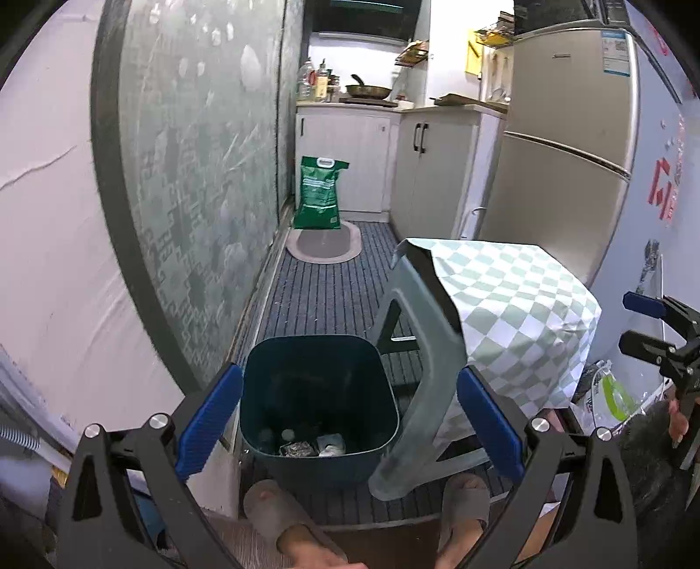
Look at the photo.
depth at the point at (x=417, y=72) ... 125.0 centimeters
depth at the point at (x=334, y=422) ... 59.4 centimeters
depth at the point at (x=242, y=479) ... 44.4 centimeters
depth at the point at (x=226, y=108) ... 42.7 centimeters
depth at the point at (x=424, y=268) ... 35.9 centimeters
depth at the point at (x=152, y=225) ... 27.2 centimeters
